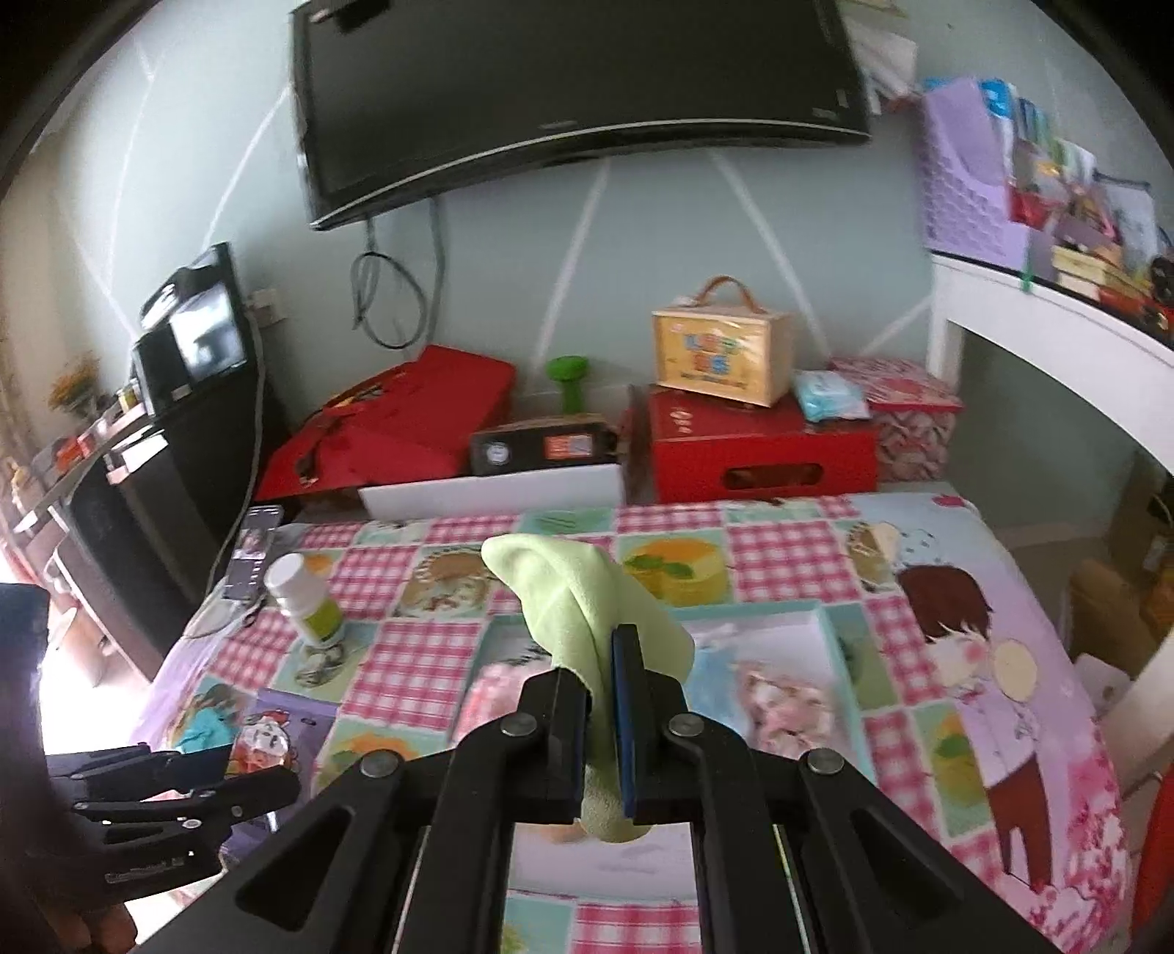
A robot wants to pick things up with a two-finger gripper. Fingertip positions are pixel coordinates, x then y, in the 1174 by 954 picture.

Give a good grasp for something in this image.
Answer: [[272, 610], [323, 571]]

